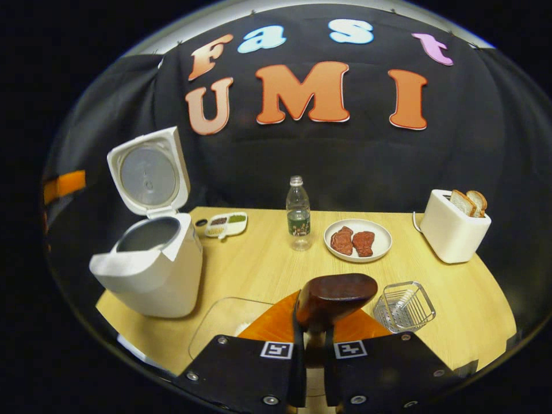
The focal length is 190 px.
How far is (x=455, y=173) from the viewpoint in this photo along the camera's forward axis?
476 mm

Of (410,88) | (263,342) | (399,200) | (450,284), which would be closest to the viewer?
(263,342)

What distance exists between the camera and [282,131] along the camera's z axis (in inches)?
25.50

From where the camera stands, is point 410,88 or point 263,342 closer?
point 263,342

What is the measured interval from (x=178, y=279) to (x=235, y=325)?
0.145 metres

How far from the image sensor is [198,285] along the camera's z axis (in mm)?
363

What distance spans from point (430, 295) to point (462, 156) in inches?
25.82

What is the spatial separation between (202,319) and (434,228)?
2.072 feet

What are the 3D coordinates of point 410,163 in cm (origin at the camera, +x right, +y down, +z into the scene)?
(49.7, -19.8, 54.5)

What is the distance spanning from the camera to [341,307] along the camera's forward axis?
58mm

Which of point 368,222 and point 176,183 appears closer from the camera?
point 176,183

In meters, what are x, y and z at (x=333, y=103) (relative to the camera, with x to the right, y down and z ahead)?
(0.185, -0.422, 0.537)

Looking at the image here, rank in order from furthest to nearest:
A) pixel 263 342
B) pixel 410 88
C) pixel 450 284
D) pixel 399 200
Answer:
pixel 399 200
pixel 410 88
pixel 450 284
pixel 263 342

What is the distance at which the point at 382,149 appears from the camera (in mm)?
563

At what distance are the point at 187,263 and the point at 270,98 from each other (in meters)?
0.660

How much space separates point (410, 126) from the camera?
479 millimetres

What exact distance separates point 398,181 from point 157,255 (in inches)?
30.61

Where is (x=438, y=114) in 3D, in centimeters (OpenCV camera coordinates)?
(58.3, -41.8, 40.3)

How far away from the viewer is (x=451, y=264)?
0.293 metres

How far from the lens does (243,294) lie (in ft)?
1.192

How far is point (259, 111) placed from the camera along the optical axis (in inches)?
24.84

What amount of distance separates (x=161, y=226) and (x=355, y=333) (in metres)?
0.507

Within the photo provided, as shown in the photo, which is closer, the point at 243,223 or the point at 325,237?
the point at 325,237
